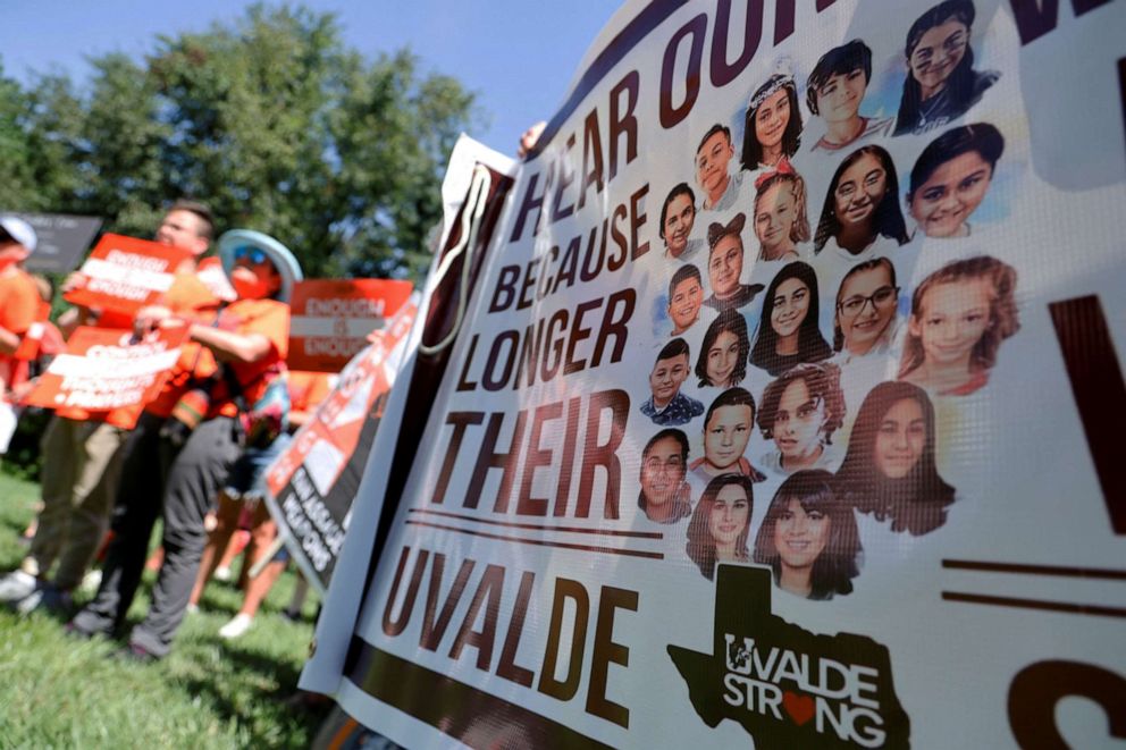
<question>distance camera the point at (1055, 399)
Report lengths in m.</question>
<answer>Roughly 1.221 metres</answer>
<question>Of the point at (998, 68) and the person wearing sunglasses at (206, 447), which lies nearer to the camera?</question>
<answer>The point at (998, 68)</answer>
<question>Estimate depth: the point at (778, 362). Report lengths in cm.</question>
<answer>Roughly 154.1 centimetres</answer>
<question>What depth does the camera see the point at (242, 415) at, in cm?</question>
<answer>Roughly 402.2 centimetres</answer>
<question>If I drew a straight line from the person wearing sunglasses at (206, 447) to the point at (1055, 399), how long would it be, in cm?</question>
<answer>Roughly 324.6 centimetres</answer>
